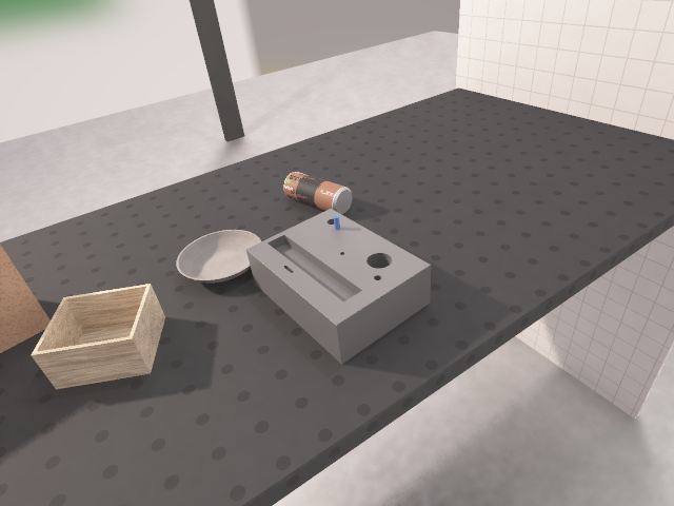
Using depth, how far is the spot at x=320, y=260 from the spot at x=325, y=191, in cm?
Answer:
23
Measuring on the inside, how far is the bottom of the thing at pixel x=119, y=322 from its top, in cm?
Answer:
6
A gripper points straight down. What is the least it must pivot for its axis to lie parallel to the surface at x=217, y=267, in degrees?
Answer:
90
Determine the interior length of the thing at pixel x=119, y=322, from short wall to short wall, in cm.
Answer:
11
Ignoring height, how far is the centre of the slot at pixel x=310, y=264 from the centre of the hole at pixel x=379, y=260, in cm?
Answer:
9
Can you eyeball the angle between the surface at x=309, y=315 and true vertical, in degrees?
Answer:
0
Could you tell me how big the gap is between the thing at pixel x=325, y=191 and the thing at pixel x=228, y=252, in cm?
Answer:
13
